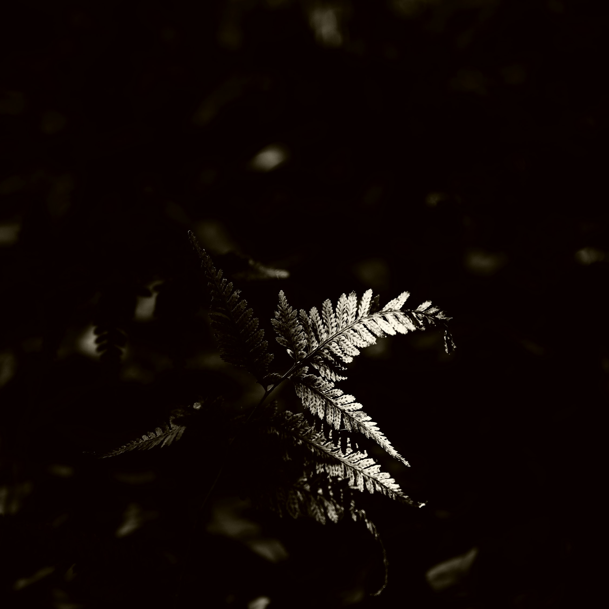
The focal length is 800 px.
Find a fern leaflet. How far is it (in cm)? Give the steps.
Location: (234, 322)
Opposite edges: (190, 231), (263, 382)
Size in the image = sqrt((263 - 190)^2 + (382 - 231)^2) = 168 px
Actual size ≈ 10.3 cm
Distance from the camera = focal length * actual size / size in the image = 800 * 10.3 / 168 = 49.0 cm
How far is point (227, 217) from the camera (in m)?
0.666
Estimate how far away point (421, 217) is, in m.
0.677
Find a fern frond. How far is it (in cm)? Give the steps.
Location: (363, 326)
Opposite edges: (305, 337), (445, 314)
Size in the image = sqrt((445 - 305)^2 + (337 - 314)^2) = 142 px
Actual size ≈ 8.7 cm
Distance from the camera = focal length * actual size / size in the image = 800 * 8.7 / 142 = 49.0 cm
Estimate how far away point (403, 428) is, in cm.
67.6
